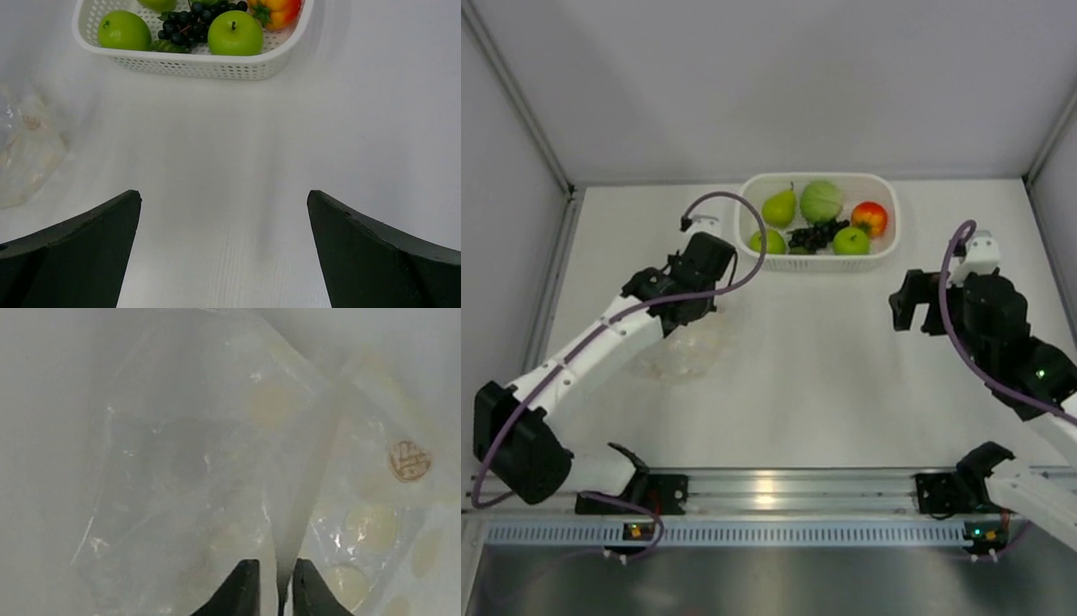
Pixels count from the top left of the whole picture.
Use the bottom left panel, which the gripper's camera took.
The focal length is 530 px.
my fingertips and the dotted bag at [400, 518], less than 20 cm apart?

Yep

